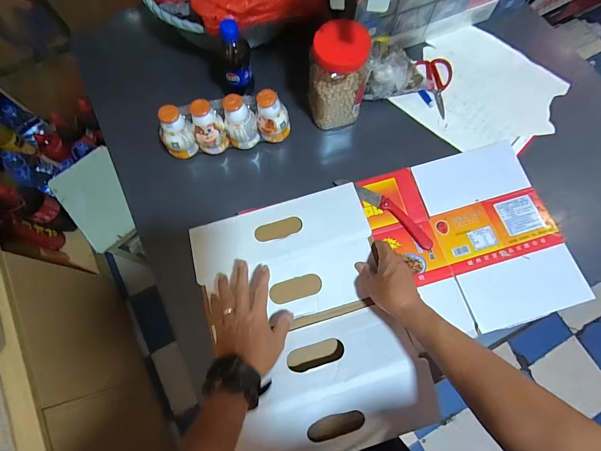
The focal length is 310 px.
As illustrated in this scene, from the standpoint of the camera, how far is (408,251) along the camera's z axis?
561 mm

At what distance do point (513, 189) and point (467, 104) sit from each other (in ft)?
0.694

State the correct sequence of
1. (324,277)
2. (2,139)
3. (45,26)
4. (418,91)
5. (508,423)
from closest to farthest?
(508,423)
(324,277)
(418,91)
(45,26)
(2,139)

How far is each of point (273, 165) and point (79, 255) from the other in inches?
41.64

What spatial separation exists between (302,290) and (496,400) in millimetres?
293

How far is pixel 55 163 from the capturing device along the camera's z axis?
1251 millimetres

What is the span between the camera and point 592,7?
5.701 ft

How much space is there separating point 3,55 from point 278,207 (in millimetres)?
1148

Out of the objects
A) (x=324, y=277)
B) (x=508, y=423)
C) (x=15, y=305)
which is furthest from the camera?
(x=15, y=305)

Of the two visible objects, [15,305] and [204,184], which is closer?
[204,184]

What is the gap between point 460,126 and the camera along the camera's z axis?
64.4cm

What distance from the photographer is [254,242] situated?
0.542 metres

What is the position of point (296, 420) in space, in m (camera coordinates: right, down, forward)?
(-0.005, 0.275, 0.445)

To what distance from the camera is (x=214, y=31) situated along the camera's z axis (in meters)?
0.553

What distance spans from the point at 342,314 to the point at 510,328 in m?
0.285

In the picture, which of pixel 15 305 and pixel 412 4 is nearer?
pixel 412 4

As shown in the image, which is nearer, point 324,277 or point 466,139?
point 324,277

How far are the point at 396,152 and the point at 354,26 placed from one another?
28.2 cm

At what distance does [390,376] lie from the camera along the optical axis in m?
0.454

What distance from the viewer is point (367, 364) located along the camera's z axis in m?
0.460

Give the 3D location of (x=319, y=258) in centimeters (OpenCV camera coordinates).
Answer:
(3.2, 5.6, 53.8)

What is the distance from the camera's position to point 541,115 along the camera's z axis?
65.5 centimetres

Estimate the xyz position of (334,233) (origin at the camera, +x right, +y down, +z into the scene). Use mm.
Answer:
(59, 14, 545)
